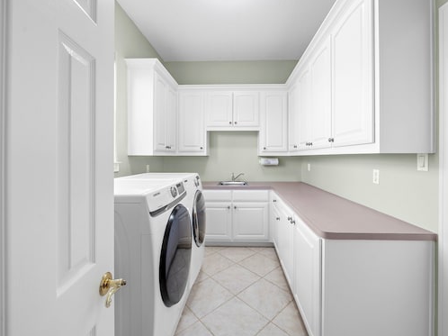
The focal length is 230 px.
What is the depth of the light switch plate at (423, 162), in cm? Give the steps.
Endpoints: (422, 153), (422, 171)
Physical size: about 9.8 cm
Size in the image = 171 - 153 = 18 px
Distance from the camera = focal length * physical size / size in the image = 230 * 9.8 / 18 = 125.2 cm
